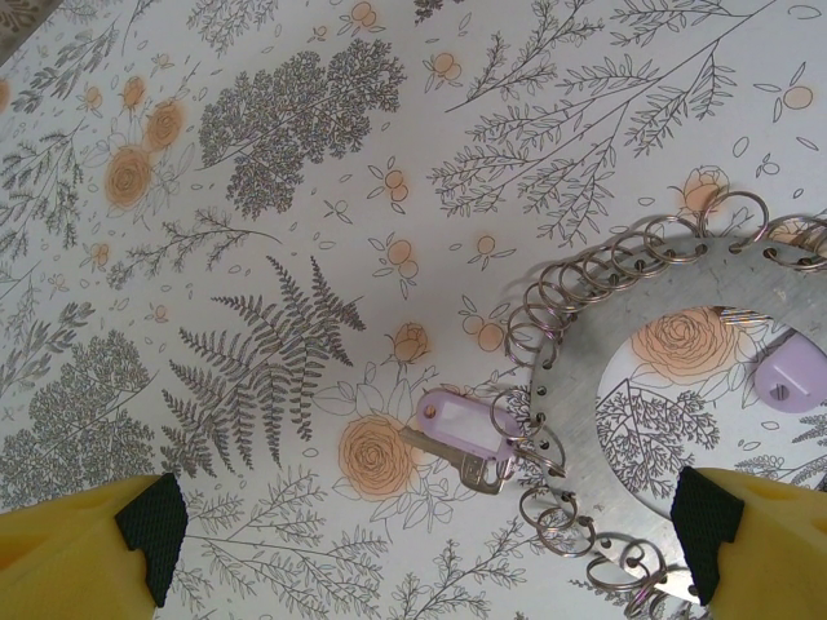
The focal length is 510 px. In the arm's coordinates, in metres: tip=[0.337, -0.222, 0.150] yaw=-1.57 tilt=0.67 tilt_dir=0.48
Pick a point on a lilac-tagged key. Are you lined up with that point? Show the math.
Lilac-tagged key: pixel (455, 420)
Going straight down, the gripper lands at: (529, 427)
Gap right in the image ≈ -0.032 m
Gap up in the image ≈ 0.003 m
Image right, in the arm's axes = (cos(yaw), sin(yaw)) = (cos(-1.57), sin(-1.57)) = (0.001, -1.000)
Image up, in the arm's axes = (-sin(yaw), cos(yaw)) = (1.000, 0.001)
Move = gap right * image right + gap up * image up = -0.032 * (0.001, -1.000) + 0.003 * (1.000, 0.001) = (0.003, 0.032) m
Target = tip + move = (0.337, -0.222) + (0.003, 0.032) = (0.340, -0.190) m
Distance to move = sqrt(0.003^2 + 0.032^2) = 0.032 m
Lined up (within 0.02 m)? 0.032 >= 0.02, so no
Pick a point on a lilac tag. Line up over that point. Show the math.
Lilac tag: pixel (791, 380)
Going straight down, the gripper lands at: (529, 427)
Gap right in the image ≈ 0.097 m
Gap up in the image ≈ 0.019 m
Image right, in the arm's axes = (cos(yaw), sin(yaw)) = (cos(-1.57), sin(-1.57)) = (0.001, -1.000)
Image up, in the arm's axes = (-sin(yaw), cos(yaw)) = (1.000, 0.001)
Move = gap right * image right + gap up * image up = 0.097 * (0.001, -1.000) + 0.019 * (1.000, 0.001) = (0.019, -0.097) m
Target = tip + move = (0.337, -0.222) + (0.019, -0.097) = (0.356, -0.319) m
Distance to move = sqrt(0.019^2 + (-0.097)^2) = 0.099 m
Lined up already (within 0.02 m)? 0.099 >= 0.02, so no
